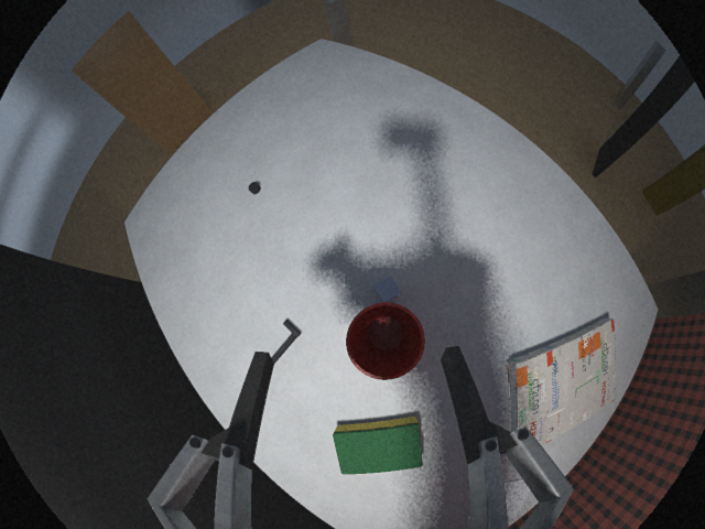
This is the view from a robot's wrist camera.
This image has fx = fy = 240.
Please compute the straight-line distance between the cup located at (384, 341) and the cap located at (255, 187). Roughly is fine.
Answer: Straight line: 304 mm.
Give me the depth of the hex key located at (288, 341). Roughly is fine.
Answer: Roughly 303 mm from the viewpoint.
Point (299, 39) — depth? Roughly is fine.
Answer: The camera is 1577 mm from point (299, 39).
